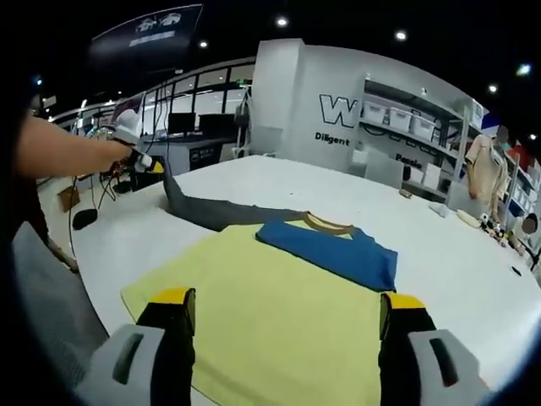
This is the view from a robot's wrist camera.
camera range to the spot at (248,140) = 99 inches
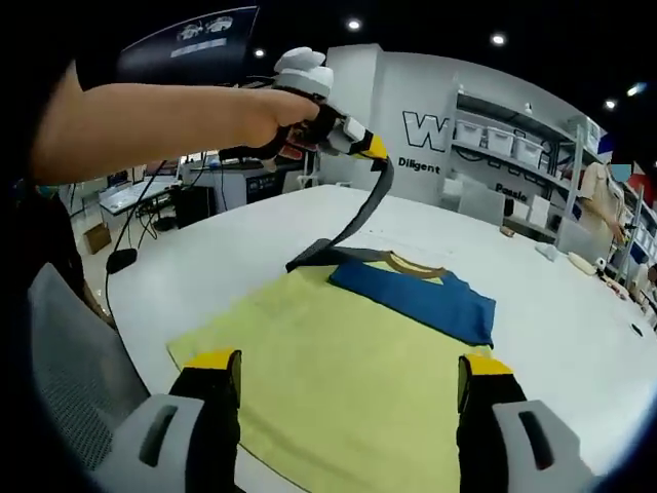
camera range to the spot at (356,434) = 6 inches
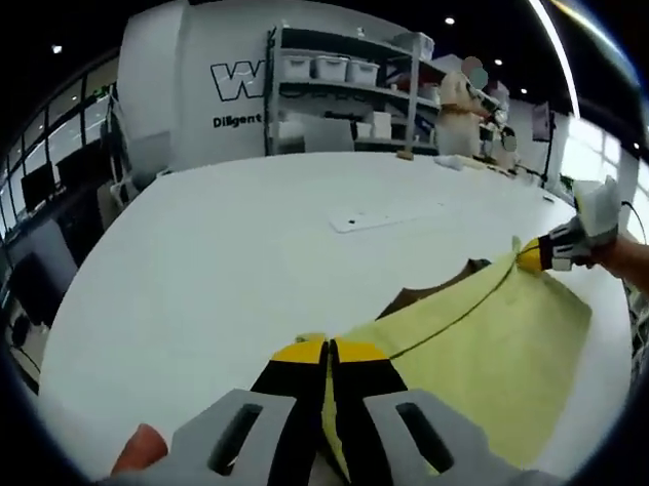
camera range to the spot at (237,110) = 73 inches
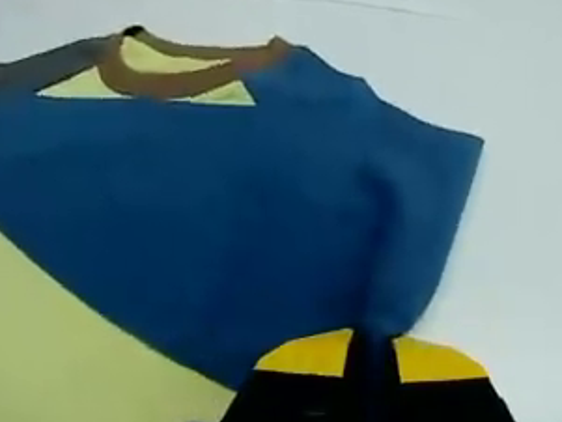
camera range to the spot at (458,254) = 6 inches
